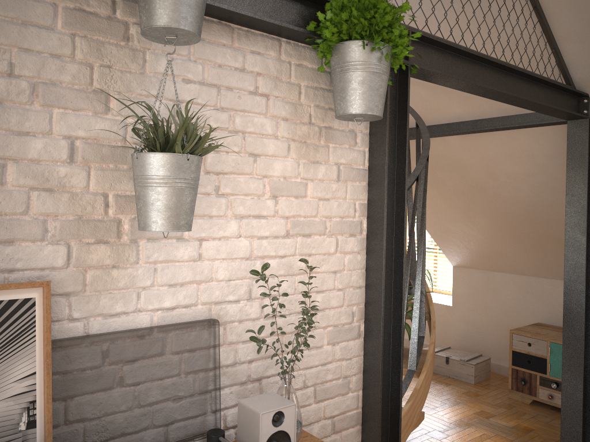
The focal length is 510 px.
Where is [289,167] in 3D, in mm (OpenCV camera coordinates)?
(-20, -117, 1860)

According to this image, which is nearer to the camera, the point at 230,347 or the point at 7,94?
the point at 7,94

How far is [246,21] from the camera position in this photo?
5.51 ft

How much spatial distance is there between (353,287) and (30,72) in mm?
1376

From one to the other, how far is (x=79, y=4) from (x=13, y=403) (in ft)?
3.43

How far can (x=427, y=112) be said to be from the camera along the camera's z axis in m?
4.16

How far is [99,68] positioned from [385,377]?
1.61 m

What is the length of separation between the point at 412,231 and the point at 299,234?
0.96m

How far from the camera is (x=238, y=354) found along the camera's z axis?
5.68 feet

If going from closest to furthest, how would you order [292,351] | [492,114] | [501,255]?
[292,351] < [492,114] < [501,255]

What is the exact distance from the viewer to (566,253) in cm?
333

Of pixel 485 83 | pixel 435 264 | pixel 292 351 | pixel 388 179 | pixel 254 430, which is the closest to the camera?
pixel 254 430

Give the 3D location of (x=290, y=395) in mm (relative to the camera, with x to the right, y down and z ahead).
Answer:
(-16, 637, 1659)

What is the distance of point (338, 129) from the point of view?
2013mm

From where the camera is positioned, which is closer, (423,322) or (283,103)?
(283,103)

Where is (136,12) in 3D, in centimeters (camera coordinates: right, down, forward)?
(-47, -55, 150)

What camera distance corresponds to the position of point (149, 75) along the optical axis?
153cm

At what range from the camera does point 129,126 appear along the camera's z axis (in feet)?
4.89

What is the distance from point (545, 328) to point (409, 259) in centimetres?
303

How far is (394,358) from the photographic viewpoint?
7.03 ft

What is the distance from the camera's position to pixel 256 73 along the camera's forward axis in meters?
1.77

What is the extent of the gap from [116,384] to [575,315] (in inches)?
116

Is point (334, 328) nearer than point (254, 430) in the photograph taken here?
No
